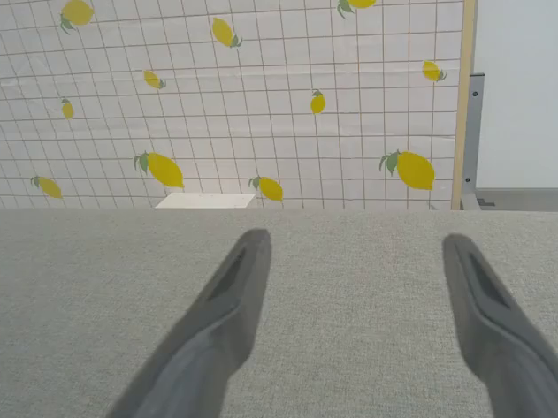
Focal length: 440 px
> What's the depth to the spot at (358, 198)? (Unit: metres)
It's roughly 0.976 metres from the lens.
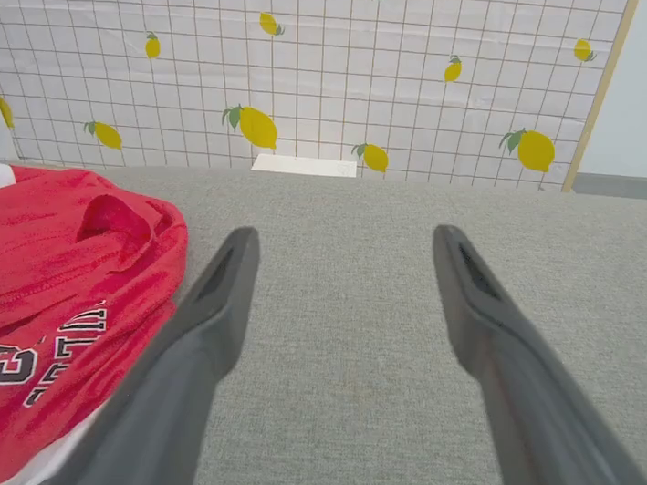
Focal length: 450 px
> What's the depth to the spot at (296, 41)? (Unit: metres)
It's roughly 0.823 metres from the lens.
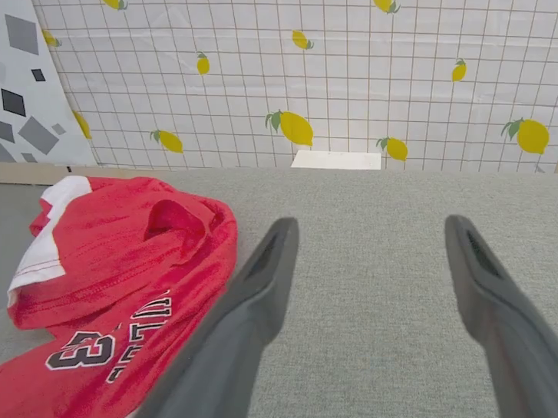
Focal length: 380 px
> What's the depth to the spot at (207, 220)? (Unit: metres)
It's roughly 0.304 metres from the lens.
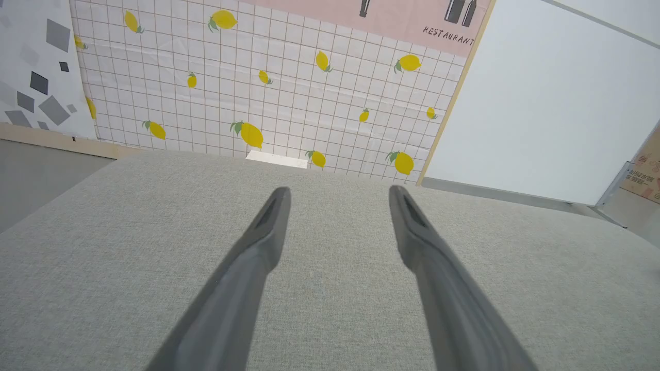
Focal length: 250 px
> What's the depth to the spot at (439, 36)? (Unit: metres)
It's roughly 0.782 metres from the lens.
